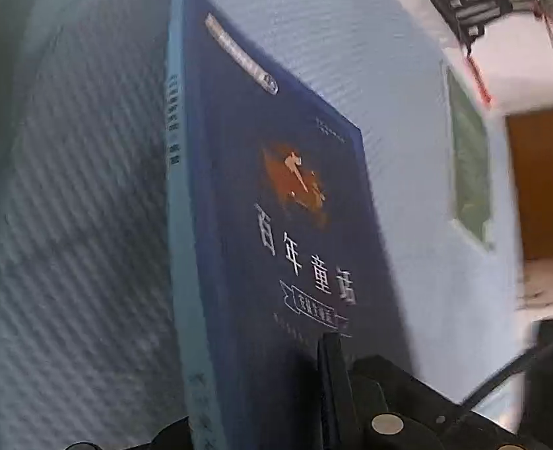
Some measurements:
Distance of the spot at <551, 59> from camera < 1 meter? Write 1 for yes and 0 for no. 1
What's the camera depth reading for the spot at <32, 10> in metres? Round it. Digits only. 0.12
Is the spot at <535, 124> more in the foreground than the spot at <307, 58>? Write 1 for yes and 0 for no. 0
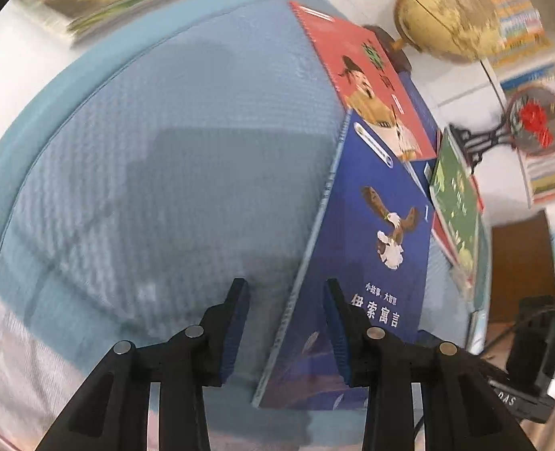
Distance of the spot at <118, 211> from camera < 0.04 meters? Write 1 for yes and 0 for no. 0
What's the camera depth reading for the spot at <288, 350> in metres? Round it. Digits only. 0.12
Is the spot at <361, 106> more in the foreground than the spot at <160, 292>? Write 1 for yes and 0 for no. 0
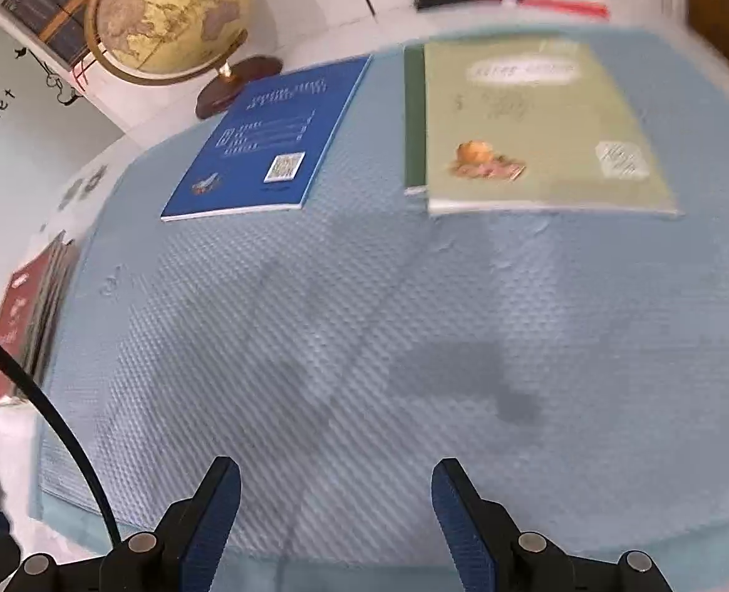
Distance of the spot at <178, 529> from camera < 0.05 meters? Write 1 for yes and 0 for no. 0
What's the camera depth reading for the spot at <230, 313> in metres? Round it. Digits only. 0.25
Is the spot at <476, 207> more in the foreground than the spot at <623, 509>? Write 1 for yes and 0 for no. 0
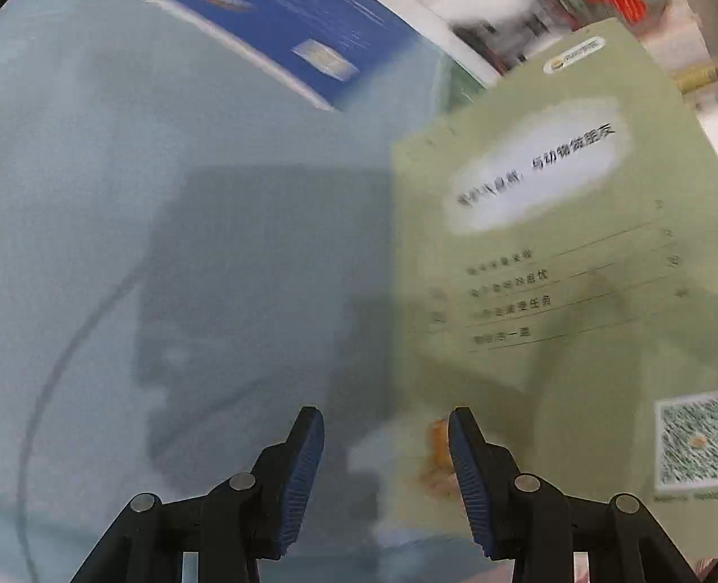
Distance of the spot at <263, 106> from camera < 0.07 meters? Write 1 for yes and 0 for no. 0
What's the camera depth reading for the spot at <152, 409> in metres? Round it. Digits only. 0.10
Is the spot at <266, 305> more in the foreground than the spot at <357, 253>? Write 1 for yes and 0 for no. 1
